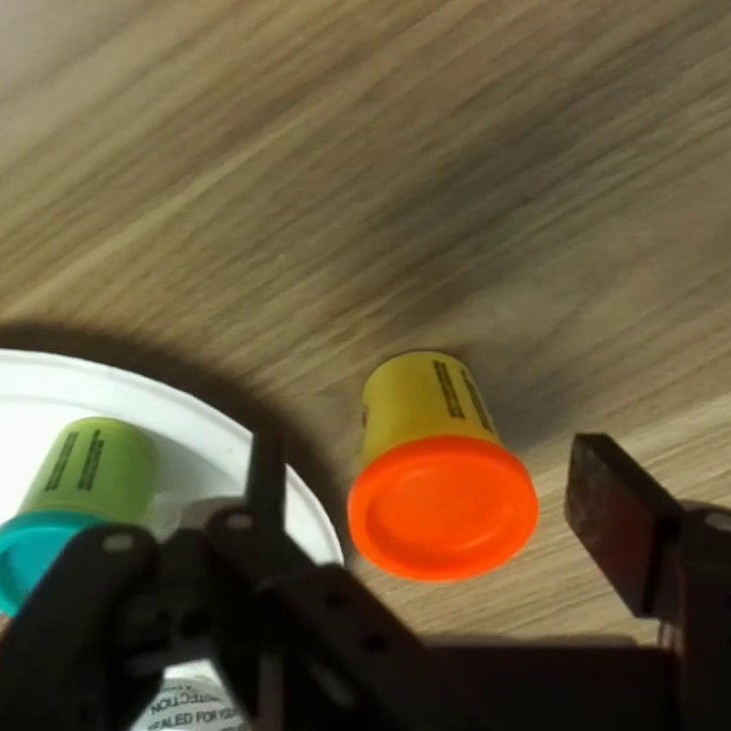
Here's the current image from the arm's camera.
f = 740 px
[request] will need to grip the orange-lidded tub, how wide is it
No need to be exact.
[reply] 4 centimeters
[request] From where this photo was taken, how far away is the orange-lidded tub? No need to be exact.
[reply] 19 centimeters
[request] Work out how long the orange-lidded tub is. No need to be exact.
[reply] 7 centimeters
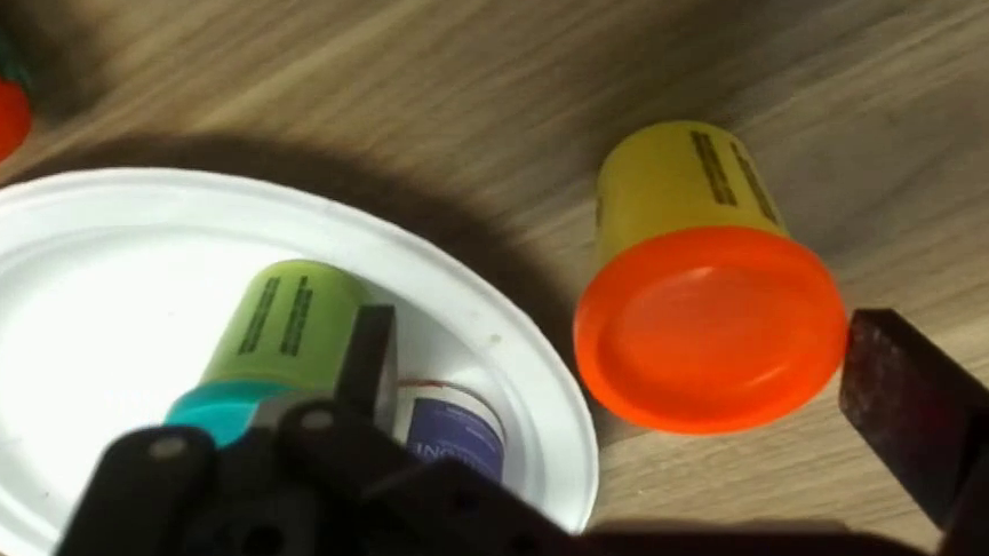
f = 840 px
[request] will need to grip the orange lid, how wide is it
No need to be exact.
[reply] 5 centimeters
[request] From where this photo was taken, how far away is the orange lid? No need to be exact.
[reply] 16 centimeters
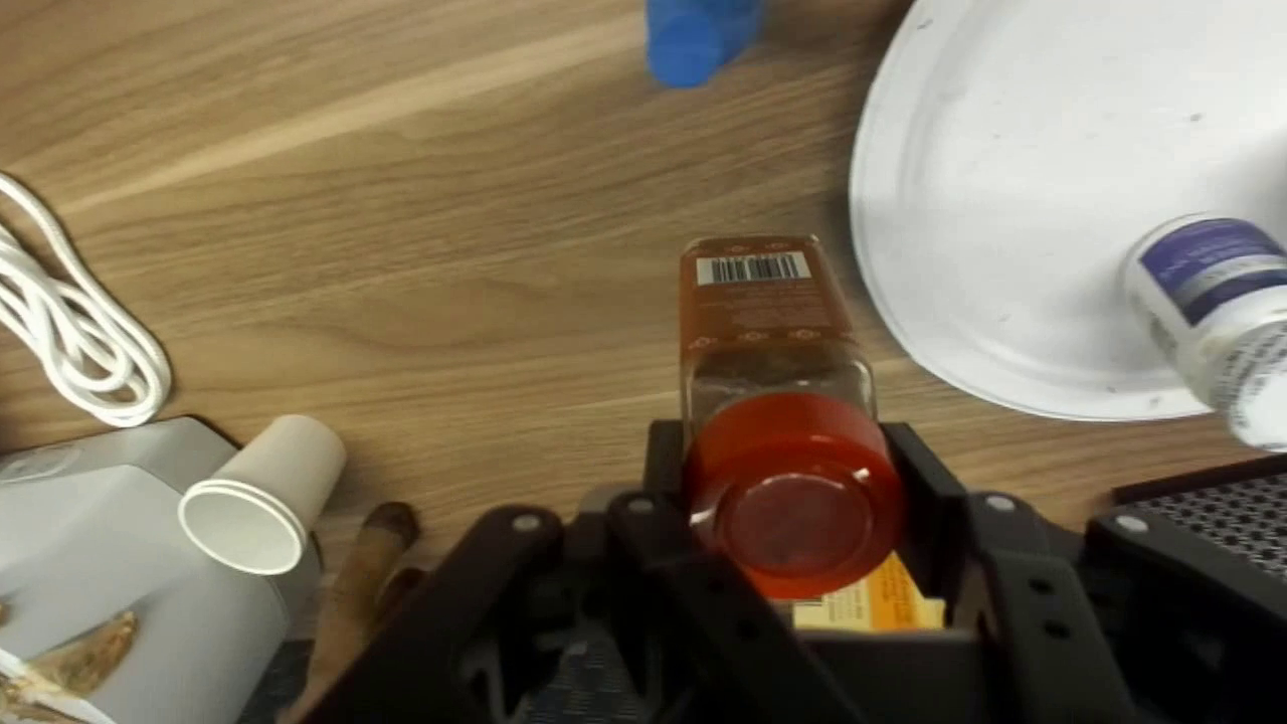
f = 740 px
[request] will need to grip the red-capped bottle near <784, 433>, how wide is it
No need to be exact.
[reply] 4 centimeters
[request] From where this photo was taken, how far away is the yellow box? No need to be exact.
[reply] 33 centimeters
